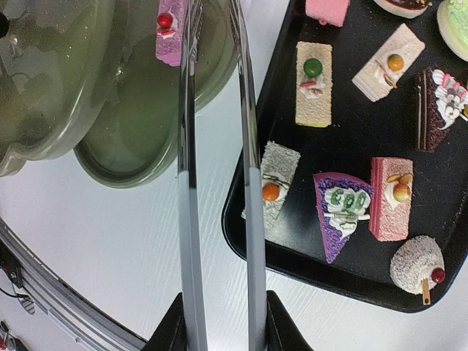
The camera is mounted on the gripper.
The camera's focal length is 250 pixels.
Give the horizontal direction the black tray near 368,129 has to move in to be centred in the image.
Left

As the camera sees it, how much left or right, up or down, and forward or back does the black tray near 368,129 need to travel to get to the round white cake near 414,261?
4.0 centimetres right, 11.5 centimetres down, 2.6 centimetres back

Is the robot hand farther left than the red cherry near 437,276? (Y/N)
Y

To place the black tray near 368,129 at the red cherry, would a person move it down or up in the picture?
Down

